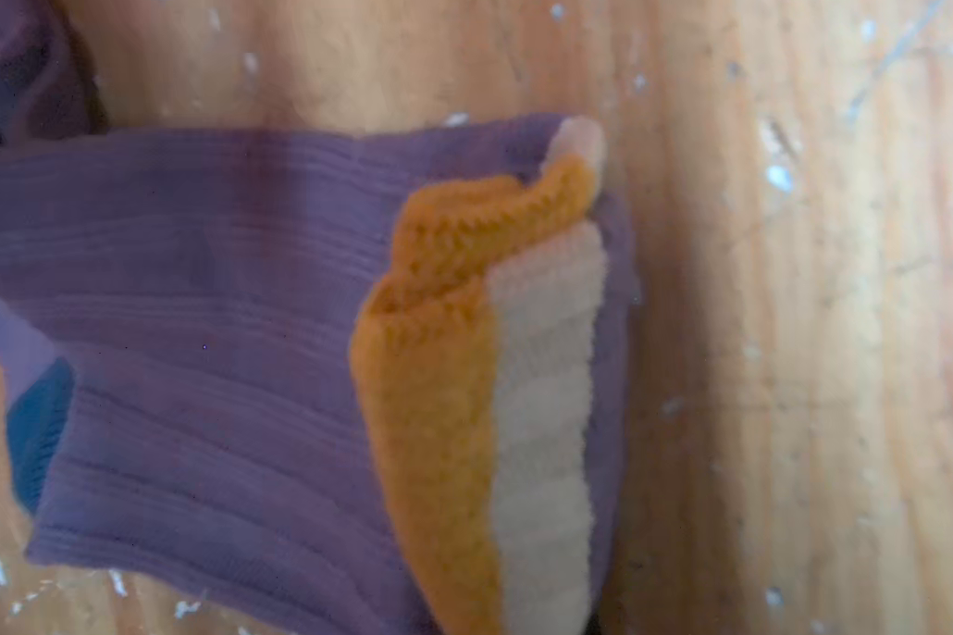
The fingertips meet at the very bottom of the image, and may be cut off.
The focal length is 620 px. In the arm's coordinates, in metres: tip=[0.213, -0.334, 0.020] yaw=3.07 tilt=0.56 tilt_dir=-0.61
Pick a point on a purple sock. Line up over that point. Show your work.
Purple sock: at (225, 324)
Going straight down, the gripper lands at: (532, 586)
Error right in the image: about -0.057 m
Error up in the image: about 0.036 m
Image right, in the arm's axes = (cos(yaw), sin(yaw)) = (cos(3.07), sin(3.07)) = (-0.997, 0.072)
Image up, in the arm's axes = (-sin(yaw), cos(yaw)) = (-0.072, -0.997)
Move = error right * image right + error up * image up = -0.057 * (-0.997, 0.072) + 0.036 * (-0.072, -0.997) = (0.054, -0.040) m
Target = tip + move = (0.213, -0.334) + (0.054, -0.040) = (0.267, -0.374) m
Length of the move = sqrt(0.054^2 + (-0.040)^2) = 0.067 m
Lined up before moving (within 0.02 m)? 0.067 >= 0.02, so no
